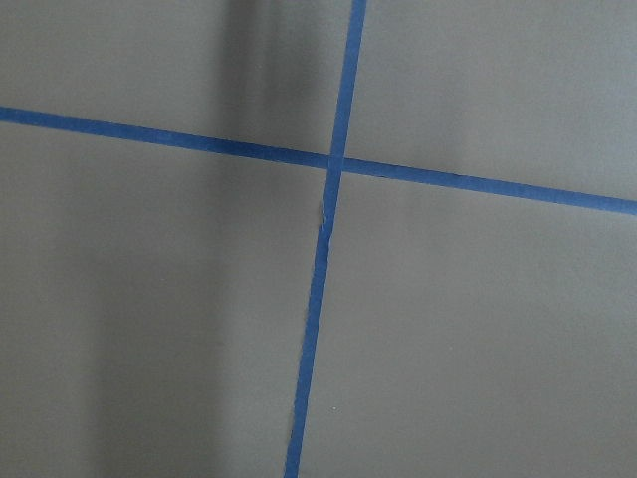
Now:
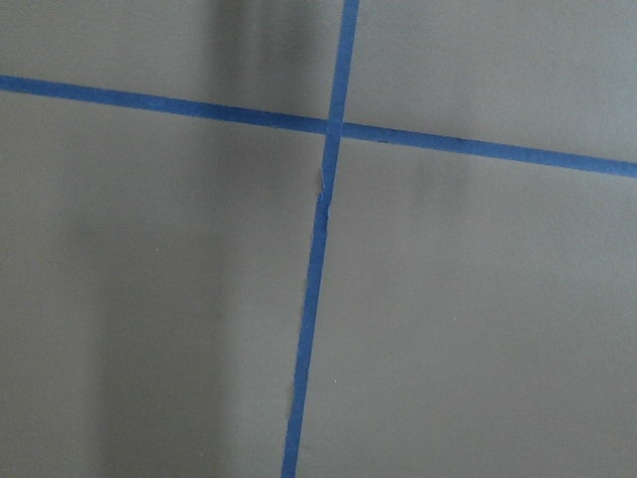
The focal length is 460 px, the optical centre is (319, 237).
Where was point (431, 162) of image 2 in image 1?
[428, 197]
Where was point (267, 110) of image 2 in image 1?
[271, 145]
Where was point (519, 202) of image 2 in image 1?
[512, 236]
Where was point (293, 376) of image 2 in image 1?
[293, 403]
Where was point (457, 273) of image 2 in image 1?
[452, 303]
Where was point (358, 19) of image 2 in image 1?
[360, 59]
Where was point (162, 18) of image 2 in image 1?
[171, 56]
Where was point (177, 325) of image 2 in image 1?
[180, 352]
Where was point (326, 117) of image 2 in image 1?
[328, 152]
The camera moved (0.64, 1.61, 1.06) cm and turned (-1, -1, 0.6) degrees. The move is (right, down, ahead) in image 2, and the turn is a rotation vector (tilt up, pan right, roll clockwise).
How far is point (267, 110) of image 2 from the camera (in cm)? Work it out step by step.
In image 1: (271, 145)
Lens distortion: small
Without the rotation = (271, 145) rotated by (1, 1, -0.6) degrees = (278, 137)
Parallax in y = 137 − 110 = 27 px
Pixels from centre = 137 − 237 = -100 px
Depth = (focal length × move down − pixels from centre × move ahead) / parallax = (460 × 1.61 − (-100) × 1.06) / 27 = (740.6 − (-106)) / 27 = 846.6 / 27 = 31.4 cm
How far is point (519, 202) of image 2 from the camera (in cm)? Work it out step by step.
In image 1: (512, 236)
Lens distortion: small
Without the rotation = (512, 236) rotated by (1, 1, -0.6) degrees = (521, 226)
Parallax in y = 226 − 202 = 24 px
Pixels from centre = 226 − 237 = -11 px
Depth = (focal length × move down − pixels from centre × move ahead) / parallax = (460 × 1.61 − (-11) × 1.06) / 24 = (740.6 − (-11.66)) / 24 = 752.26 / 24 = 31.3 cm
